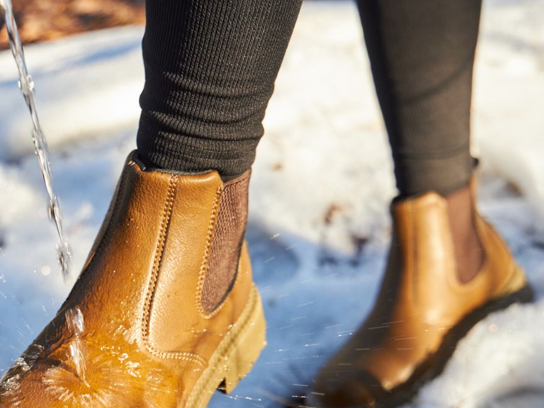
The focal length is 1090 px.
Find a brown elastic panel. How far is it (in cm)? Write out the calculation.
Location: (226, 242)
Endpoints: (209, 311), (247, 170)
Size in the image = √((247 - 209)² + (311 - 170)²) = 146 px
True size ≈ 9.5 cm
Depth = focal length × true size / size in the image = 1090 × 9.5 / 146 = 70.9 cm
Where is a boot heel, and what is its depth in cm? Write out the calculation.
Location: (245, 348)
Endpoints: (226, 392), (259, 294)
Size in the image = √((259 - 226)² + (392 - 294)²) = 103 px
True size ≈ 7.3 cm
Depth = focal length × true size / size in the image = 1090 × 7.3 / 103 = 77.3 cm
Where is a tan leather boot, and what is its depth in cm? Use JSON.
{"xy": [127, 356], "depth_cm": 65.6}
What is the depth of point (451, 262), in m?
0.864
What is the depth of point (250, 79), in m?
0.628
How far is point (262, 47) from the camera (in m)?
0.621
